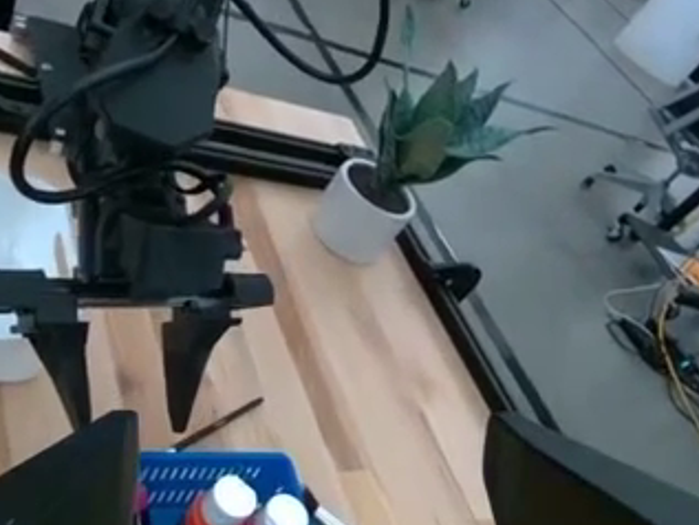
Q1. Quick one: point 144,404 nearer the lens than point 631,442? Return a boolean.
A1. True

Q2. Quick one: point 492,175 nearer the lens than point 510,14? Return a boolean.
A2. True

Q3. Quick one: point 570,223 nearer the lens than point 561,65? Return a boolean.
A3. True

